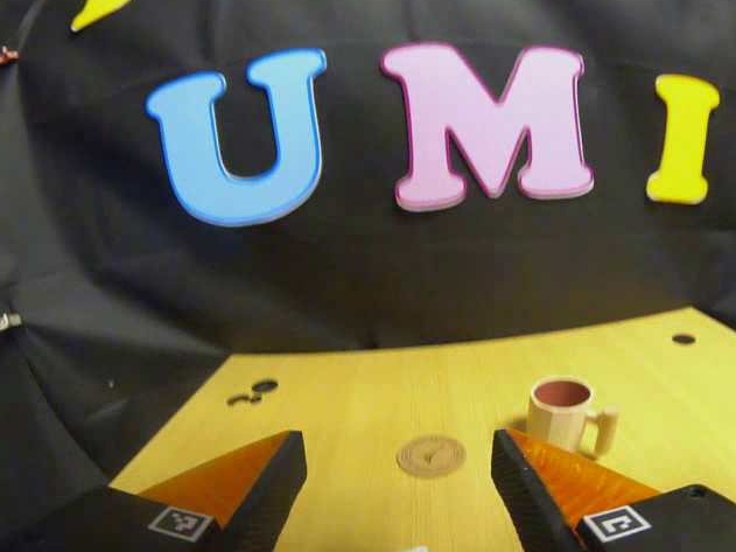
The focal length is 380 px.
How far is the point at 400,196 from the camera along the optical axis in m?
0.609

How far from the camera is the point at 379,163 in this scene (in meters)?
0.603

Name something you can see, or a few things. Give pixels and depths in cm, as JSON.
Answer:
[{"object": "wooden desktop", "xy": [705, 403], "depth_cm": 36.0}, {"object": "round brown coaster", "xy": [430, 455], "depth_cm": 42.0}, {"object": "beige cup", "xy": [565, 413], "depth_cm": 33.7}]

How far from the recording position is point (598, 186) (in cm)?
57.9

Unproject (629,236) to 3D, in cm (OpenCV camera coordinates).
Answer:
(50.6, -8.7, 59.5)

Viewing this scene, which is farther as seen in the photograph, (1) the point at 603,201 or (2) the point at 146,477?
(1) the point at 603,201

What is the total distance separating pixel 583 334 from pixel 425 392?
37.1cm

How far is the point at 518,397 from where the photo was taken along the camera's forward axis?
20.30 inches

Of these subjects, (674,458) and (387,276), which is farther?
(387,276)

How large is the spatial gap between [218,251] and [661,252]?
0.894 meters

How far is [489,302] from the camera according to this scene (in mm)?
674

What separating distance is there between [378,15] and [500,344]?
28.99 inches

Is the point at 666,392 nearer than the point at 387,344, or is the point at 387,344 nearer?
the point at 666,392

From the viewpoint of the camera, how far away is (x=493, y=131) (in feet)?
1.849

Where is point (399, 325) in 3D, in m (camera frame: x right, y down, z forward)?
(0.059, 0.106, 0.703)

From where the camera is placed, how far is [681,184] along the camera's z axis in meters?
0.539

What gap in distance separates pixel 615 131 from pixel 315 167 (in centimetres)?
56.2

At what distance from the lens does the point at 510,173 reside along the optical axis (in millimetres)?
586
